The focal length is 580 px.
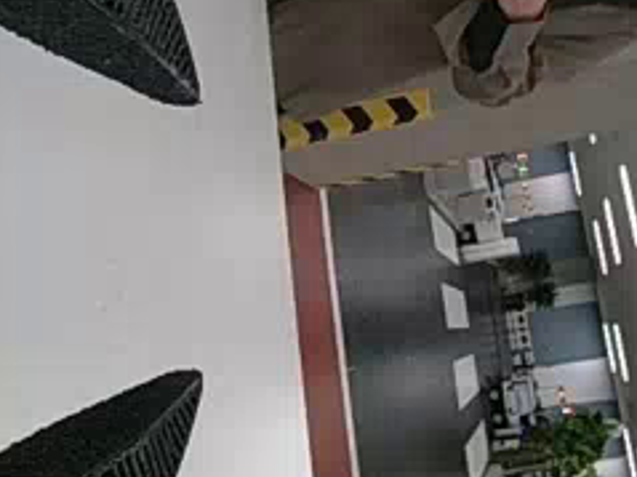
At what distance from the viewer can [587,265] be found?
945.6 centimetres

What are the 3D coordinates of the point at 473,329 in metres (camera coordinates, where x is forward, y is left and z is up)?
(8.462, -2.327, -1.367)

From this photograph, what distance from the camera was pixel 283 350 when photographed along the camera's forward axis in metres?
0.660

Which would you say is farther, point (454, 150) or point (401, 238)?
point (401, 238)

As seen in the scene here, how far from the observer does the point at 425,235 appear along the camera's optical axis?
6.305 metres

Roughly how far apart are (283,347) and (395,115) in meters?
1.791

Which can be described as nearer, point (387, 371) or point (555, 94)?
point (555, 94)

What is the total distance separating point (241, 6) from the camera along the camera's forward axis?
72.4 cm

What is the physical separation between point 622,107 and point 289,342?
230.0cm

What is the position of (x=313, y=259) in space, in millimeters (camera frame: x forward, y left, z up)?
(3120, 15, -113)

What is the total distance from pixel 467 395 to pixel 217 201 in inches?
279.82

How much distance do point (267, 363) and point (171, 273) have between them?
0.561 ft

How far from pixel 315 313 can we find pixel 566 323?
794.4 centimetres

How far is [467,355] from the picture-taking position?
25.331 ft

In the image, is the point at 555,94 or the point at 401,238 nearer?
the point at 555,94

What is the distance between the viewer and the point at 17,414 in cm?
35.7

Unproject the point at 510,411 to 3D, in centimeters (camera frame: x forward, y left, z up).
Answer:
(878.1, -302.7, -275.1)

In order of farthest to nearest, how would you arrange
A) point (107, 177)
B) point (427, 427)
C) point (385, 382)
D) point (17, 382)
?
1. point (427, 427)
2. point (385, 382)
3. point (107, 177)
4. point (17, 382)

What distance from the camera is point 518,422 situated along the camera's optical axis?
8.711 meters

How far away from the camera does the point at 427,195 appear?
6.944 meters

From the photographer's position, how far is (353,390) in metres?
3.355

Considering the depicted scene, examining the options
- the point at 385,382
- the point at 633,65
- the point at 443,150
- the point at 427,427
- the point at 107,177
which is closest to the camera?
the point at 107,177

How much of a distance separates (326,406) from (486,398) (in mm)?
6355
